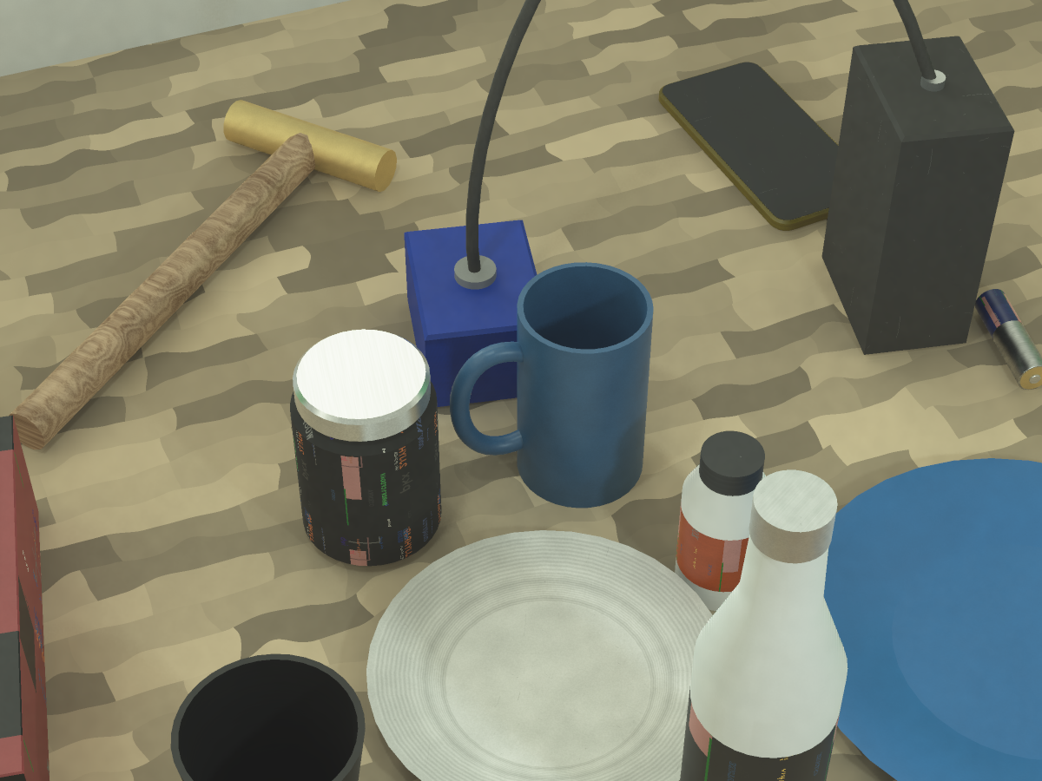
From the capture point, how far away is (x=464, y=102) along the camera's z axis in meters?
1.239

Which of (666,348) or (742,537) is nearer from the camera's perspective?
(742,537)

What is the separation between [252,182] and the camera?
44.81 inches

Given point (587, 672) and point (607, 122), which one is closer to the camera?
point (587, 672)

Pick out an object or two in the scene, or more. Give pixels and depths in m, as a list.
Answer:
- bottle (718, 515): 0.894 m

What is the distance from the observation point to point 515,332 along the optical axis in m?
1.008

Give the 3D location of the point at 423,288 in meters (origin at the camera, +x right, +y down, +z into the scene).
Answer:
(-0.053, -0.055, 1.027)

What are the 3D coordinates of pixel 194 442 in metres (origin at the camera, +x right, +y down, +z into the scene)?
(-0.175, 0.028, 1.020)

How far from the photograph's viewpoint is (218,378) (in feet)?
3.461

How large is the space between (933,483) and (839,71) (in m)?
0.385

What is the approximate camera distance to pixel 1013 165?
1193 mm

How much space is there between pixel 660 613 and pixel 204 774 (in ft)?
0.782

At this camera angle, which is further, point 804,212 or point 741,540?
point 804,212

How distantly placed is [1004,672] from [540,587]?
22.6 cm

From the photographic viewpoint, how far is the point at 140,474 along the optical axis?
1.004 metres

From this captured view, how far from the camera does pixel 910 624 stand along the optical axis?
928 mm

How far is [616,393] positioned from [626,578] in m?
0.091

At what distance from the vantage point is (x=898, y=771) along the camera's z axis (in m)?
0.854
